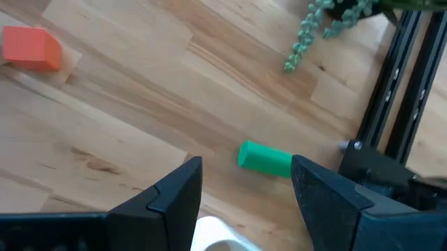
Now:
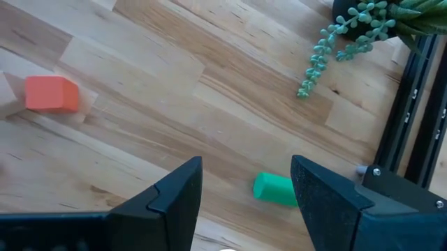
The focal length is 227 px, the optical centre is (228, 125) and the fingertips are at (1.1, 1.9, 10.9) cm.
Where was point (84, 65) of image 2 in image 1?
[68, 23]
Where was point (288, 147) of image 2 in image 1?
[273, 119]
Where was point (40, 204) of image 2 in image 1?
[17, 164]
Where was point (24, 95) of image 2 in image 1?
[0, 47]
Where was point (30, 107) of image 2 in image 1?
[7, 58]
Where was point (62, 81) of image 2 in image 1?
[44, 35]
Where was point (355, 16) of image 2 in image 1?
out of view
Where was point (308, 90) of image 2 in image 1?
[294, 64]
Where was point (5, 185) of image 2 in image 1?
out of view
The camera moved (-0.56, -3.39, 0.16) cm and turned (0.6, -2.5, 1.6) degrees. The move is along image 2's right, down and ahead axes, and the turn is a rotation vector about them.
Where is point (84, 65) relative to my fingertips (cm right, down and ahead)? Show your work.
Same point in image 1: (68, 23)
Lens distortion: small
Without the rotation = (68, 23) rotated by (-0.6, 2.5, -1.6) degrees = (80, 33)
Disparity in y = 33 − 65 = -32 px
Pixels from centre = 33 − 125 = -92 px
Depth = (focal length × move down − pixels from centre × move ahead) ÷ disparity = (227 × (-3.39) − (-92) × 0.16) ÷ (-32) = (-769.53 − (-14.72)) ÷ (-32) = -754.81 ÷ (-32) = 23.6 cm
Right of the camera ≈ -15.2 cm
Down from the camera ≈ -6.4 cm
From the fingertips = (right, down, depth) − fingertips = (-15.2, -6.4, 23.6) − (1.1, 1.9, 10.9) = (-16.3, -8.3, 12.7) cm
Is that point where the fingertips would close? no
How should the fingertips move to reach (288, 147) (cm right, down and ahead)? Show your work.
Same point in image 1: (273, 119)
Lens distortion: small
Without the rotation = (273, 119) rotated by (-0.6, 2.5, -1.6) degrees = (283, 120)
Disparity in y = 120 − 147 = -27 px
Pixels from centre = 120 − 125 = -5 px
Depth = (focal length × move down − pixels from centre × move ahead) ÷ disparity = (227 × (-3.39) − (-5) × 0.16) ÷ (-27) = (-769.53 − (-0.8)) ÷ (-27) = -768.73 ÷ (-27) = 28.5 cm
Right of the camera = (x − centre x) × depth ÷ focal length = (288 − 228) × 28.5 ÷ 227 = 7.5 cm
Down from the camera = (y − centre y) × depth ÷ focal length = (147 − 125) × 28.5 ÷ 227 = 2.8 cm
From the fingertips = (right, down, depth) − fingertips = (7.5, 2.8, 28.5) − (1.1, 1.9, 10.9) = (6.4, 0.9, 17.6) cm
Is that point where the fingertips would close? no
